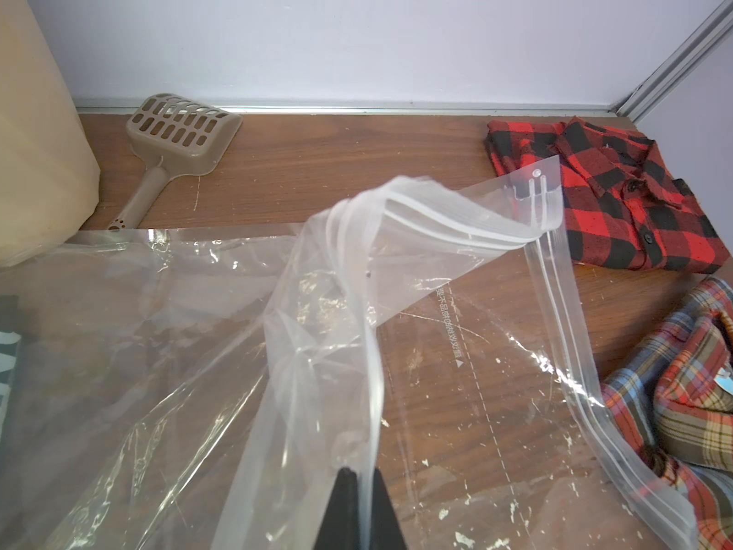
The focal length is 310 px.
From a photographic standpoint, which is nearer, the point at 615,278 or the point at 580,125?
the point at 615,278

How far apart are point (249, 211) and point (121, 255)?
4.55 inches

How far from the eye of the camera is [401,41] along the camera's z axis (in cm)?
36.7

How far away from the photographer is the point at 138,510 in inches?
7.43

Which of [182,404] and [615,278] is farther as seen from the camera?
[615,278]

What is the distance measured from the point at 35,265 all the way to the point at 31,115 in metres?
0.112

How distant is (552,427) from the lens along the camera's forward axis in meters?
0.283

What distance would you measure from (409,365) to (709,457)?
0.861ft

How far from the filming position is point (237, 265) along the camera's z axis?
0.912 feet

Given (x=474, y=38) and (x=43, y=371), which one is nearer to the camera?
(x=43, y=371)

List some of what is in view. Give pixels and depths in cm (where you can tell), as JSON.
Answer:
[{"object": "slotted scoop", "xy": [181, 133], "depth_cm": 30.4}, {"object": "zip strip", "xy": [462, 228]}]

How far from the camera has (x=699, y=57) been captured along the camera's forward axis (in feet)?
1.617

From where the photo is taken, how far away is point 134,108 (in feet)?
1.112

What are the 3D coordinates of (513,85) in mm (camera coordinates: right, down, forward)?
(206, -250, 458)

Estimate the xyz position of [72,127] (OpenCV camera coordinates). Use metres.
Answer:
(-0.212, -0.099, 0.218)

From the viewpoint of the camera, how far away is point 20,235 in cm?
21.4

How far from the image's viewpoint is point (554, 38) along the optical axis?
417 millimetres

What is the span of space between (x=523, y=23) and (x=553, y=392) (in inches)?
15.59
